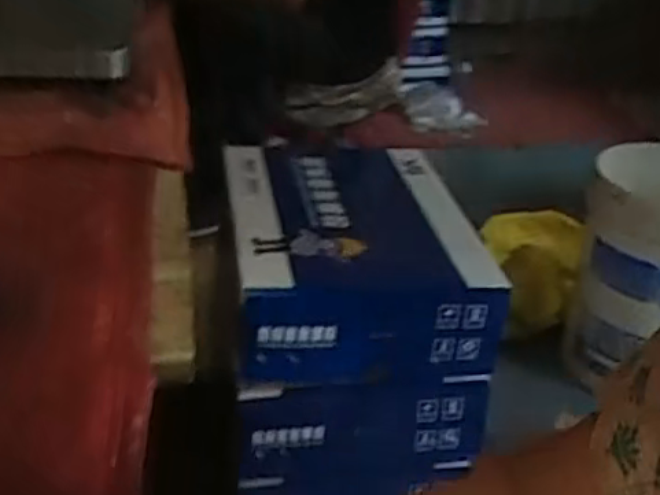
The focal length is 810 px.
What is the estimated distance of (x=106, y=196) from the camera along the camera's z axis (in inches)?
28.42

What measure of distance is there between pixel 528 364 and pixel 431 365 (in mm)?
500

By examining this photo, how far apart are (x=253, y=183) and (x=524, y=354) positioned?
1.902 ft

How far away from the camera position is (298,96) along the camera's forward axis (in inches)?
63.48

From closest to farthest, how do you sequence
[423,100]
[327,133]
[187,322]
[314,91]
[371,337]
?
[187,322] < [371,337] < [314,91] < [327,133] < [423,100]

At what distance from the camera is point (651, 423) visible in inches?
11.92

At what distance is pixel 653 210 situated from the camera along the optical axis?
131.3 centimetres

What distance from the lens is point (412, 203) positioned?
1028 mm

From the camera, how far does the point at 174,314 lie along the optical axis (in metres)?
0.76

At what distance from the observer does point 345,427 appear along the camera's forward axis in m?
0.90

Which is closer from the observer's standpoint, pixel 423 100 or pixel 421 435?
pixel 421 435

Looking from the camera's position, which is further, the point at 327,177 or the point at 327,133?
the point at 327,133

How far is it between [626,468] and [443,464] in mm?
665

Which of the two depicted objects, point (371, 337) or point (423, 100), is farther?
point (423, 100)

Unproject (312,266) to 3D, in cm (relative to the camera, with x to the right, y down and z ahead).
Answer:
(-1.8, 2.0, 83.5)

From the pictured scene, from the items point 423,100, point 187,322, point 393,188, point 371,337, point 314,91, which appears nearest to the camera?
point 187,322

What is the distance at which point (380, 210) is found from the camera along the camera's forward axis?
0.97 meters

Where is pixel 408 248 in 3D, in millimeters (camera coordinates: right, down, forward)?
(91, 2, 934)

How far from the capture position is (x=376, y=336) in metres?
0.85

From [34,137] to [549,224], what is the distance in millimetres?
1086

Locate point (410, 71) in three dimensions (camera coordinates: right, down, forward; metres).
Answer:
(0.253, -0.547, 2.528)

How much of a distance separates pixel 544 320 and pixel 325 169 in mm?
570

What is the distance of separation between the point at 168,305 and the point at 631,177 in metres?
0.84
